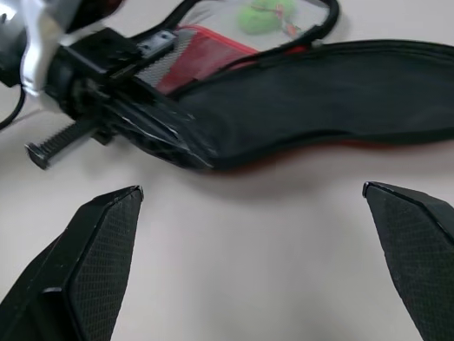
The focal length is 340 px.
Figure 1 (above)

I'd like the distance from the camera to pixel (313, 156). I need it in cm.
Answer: 25.0 centimeters
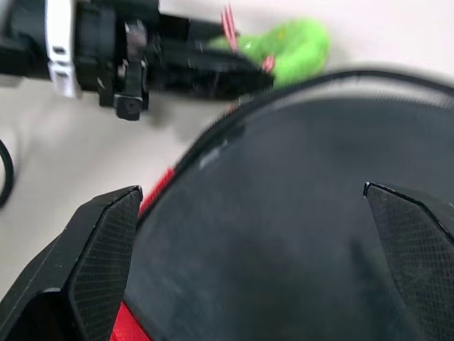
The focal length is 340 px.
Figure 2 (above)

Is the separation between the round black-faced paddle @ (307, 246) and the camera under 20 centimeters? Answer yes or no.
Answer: Yes
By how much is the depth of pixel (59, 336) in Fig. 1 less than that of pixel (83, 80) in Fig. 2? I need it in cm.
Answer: 11.6 centimeters
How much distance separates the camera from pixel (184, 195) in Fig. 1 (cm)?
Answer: 23.3 centimeters
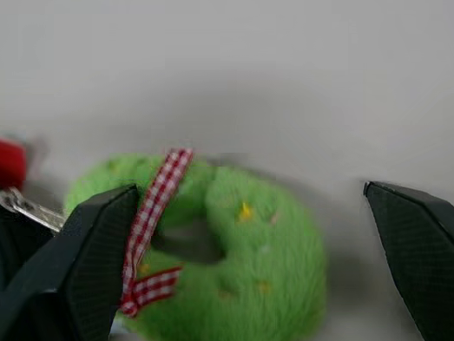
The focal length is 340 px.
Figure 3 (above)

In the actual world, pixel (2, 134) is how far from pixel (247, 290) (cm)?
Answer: 12.9 centimeters
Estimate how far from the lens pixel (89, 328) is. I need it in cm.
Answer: 6.5 centimeters
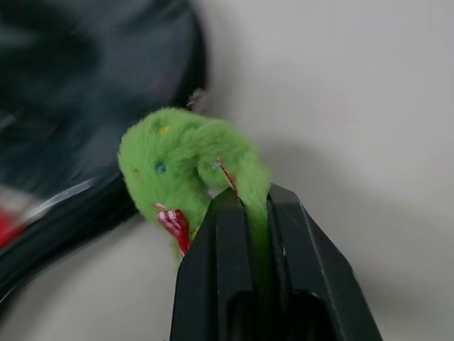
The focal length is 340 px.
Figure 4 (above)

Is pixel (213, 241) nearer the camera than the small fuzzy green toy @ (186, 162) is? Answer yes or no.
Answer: Yes
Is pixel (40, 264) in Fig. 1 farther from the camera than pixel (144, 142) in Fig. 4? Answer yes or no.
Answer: No
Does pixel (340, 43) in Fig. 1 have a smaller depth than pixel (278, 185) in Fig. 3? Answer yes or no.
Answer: No
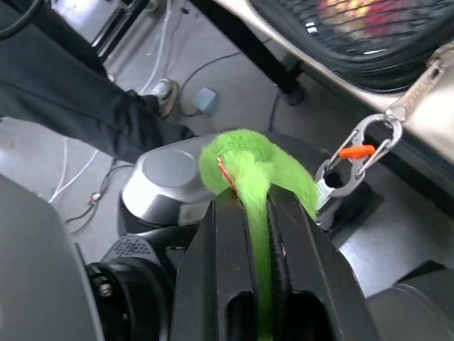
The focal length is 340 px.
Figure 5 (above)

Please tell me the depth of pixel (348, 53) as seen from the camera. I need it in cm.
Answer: 14.2 centimeters
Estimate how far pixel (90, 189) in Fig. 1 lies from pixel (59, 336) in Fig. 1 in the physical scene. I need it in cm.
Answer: 19.5 centimeters
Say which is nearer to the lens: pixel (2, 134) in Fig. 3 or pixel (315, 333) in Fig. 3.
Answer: Pixel (315, 333) in Fig. 3
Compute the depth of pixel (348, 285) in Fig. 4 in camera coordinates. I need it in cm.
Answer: 6.4 centimeters
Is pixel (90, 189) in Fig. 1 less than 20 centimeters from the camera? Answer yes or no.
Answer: No
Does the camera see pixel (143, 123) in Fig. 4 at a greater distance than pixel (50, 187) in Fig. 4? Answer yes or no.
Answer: No
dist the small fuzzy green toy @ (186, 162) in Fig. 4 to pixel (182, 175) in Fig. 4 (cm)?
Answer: 0.4 centimeters
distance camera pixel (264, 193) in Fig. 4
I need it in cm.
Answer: 8.5 centimeters
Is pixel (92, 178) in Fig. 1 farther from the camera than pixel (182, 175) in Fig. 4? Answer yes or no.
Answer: Yes
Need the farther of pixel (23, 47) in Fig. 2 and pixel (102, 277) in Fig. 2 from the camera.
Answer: Pixel (23, 47) in Fig. 2
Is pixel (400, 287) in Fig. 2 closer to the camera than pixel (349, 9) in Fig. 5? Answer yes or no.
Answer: Yes
